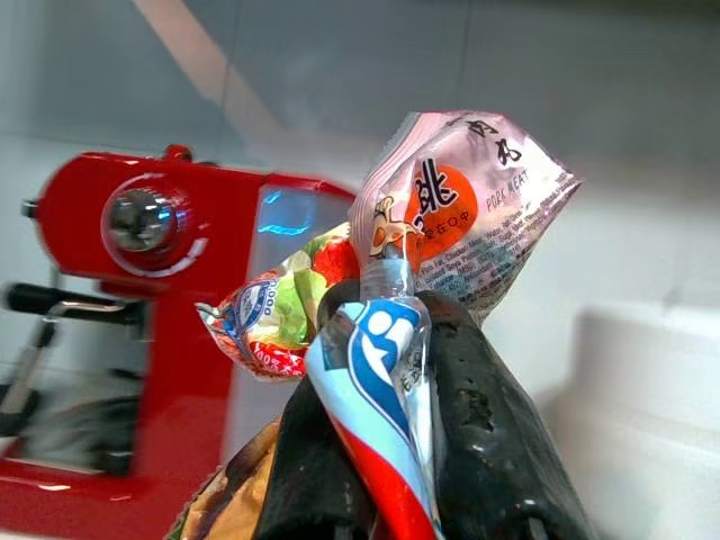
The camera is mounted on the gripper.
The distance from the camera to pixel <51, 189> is 33.5 cm.
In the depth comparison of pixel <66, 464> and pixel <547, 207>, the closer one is pixel <547, 207>.
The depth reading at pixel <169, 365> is 32.0 cm.
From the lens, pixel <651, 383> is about 30.6 cm away.
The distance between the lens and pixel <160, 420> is 31.6 cm.
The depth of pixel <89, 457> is 34.8 cm.
